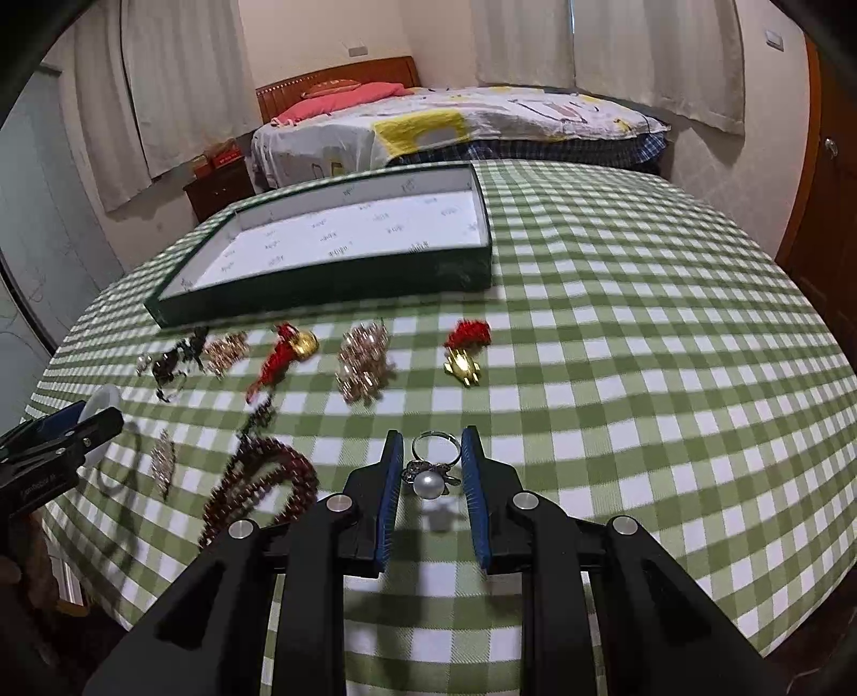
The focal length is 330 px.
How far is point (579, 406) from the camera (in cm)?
15.0
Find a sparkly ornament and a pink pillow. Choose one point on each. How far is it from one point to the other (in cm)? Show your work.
Sparkly ornament: at (361, 375), depth ~ 17.0 cm
Pink pillow: at (370, 92), depth ~ 163.5 cm
Offset in the image plane ~ 182.2 cm
Depth offset = 163.5 - 17.0 = 146.5 cm
Straight-line distance = sqrt(offset in the image plane**2 + depth offset**2) = sqrt(182.2**2 + 146.5**2) = 233.8 cm
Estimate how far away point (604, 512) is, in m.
0.113
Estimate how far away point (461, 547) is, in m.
0.114
